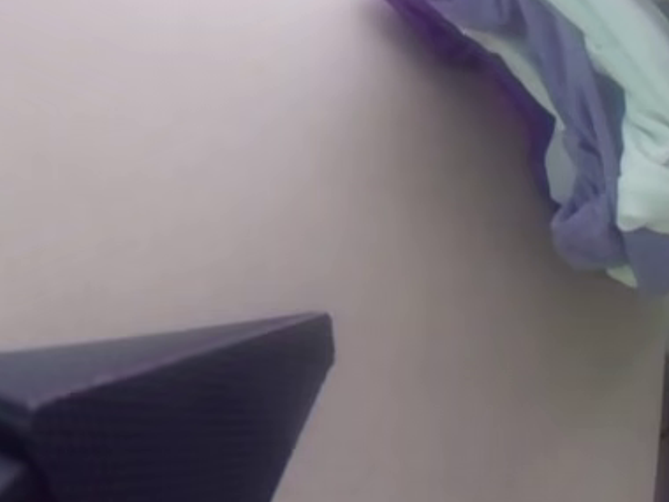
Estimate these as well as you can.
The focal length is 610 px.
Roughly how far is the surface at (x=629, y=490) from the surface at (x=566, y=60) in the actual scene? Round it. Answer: 27cm
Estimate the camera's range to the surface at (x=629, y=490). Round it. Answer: 32cm
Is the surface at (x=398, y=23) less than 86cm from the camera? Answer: Yes
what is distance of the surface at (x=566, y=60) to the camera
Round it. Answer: 30cm
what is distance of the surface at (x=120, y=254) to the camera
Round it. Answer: 29cm
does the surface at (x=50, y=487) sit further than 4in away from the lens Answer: No
